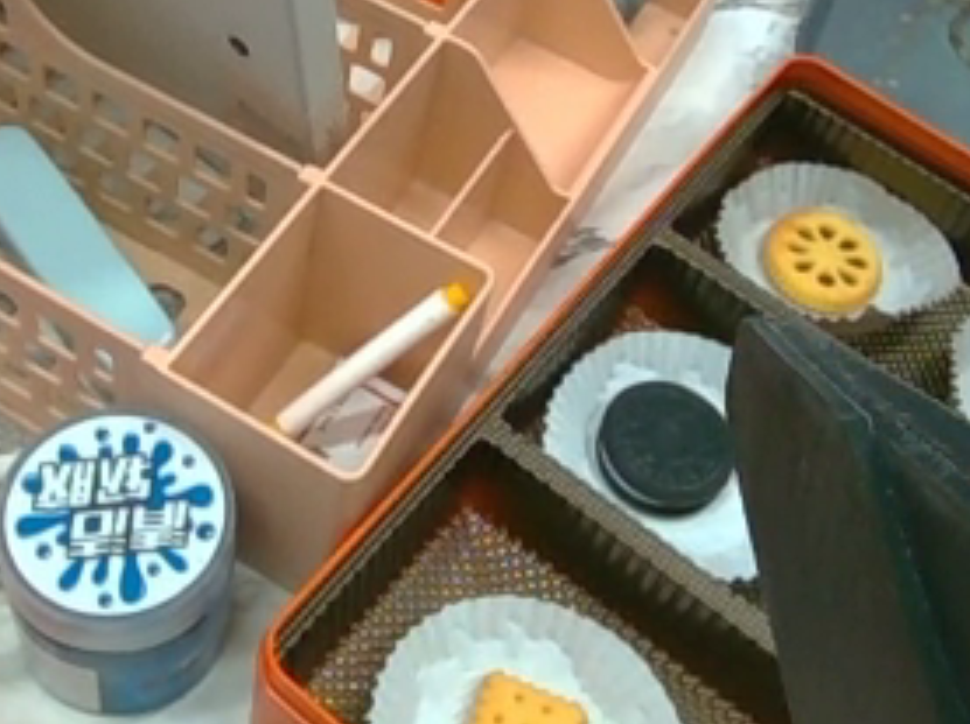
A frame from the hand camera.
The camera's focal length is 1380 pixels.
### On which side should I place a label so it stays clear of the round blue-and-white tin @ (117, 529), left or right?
right

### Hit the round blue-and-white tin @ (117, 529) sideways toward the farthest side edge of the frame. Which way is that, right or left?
right

